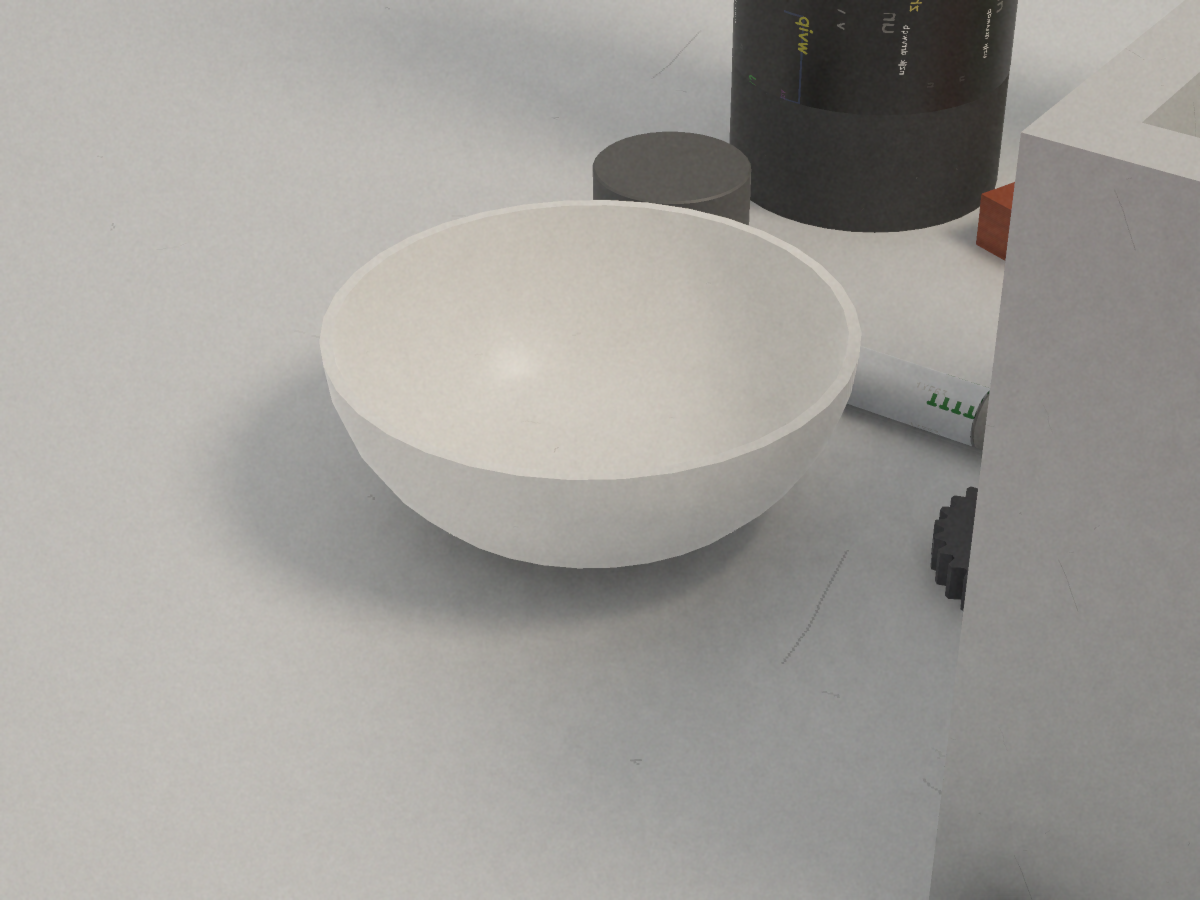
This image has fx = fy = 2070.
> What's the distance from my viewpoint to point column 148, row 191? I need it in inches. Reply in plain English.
Estimated at 26.5 inches.
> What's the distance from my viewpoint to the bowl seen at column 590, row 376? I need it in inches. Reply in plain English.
Estimated at 22.1 inches.
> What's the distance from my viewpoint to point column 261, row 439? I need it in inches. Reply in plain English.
Estimated at 21.8 inches.
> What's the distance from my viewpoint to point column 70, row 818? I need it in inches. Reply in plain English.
Estimated at 17.2 inches.
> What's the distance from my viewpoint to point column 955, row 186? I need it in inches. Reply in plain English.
Estimated at 25.5 inches.
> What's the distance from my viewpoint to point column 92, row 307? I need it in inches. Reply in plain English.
Estimated at 24.1 inches.
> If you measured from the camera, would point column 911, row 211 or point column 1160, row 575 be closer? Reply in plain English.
Pretty sure it's point column 1160, row 575.
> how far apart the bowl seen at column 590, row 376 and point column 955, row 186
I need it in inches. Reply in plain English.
6.1 inches
